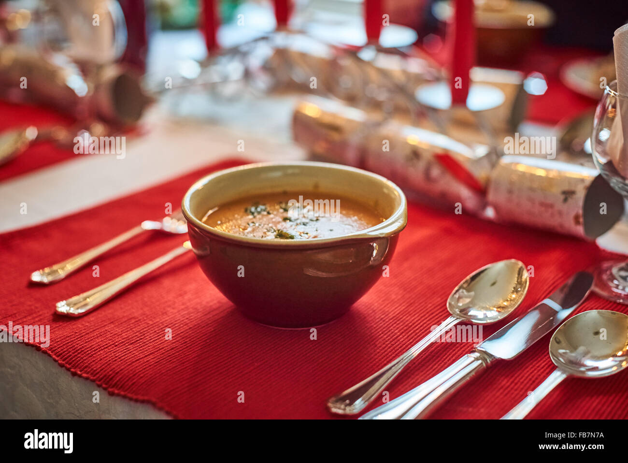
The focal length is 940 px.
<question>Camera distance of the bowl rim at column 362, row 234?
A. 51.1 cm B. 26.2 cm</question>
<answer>A. 51.1 cm</answer>
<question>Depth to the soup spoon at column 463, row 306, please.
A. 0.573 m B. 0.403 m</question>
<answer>A. 0.573 m</answer>
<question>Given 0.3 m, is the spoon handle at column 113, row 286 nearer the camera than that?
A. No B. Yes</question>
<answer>A. No</answer>
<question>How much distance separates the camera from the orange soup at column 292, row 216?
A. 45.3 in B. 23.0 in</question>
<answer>B. 23.0 in</answer>
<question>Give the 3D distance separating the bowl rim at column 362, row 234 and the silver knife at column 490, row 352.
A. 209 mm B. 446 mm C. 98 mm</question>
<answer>C. 98 mm</answer>
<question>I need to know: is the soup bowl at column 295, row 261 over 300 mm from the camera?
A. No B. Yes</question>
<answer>B. Yes</answer>
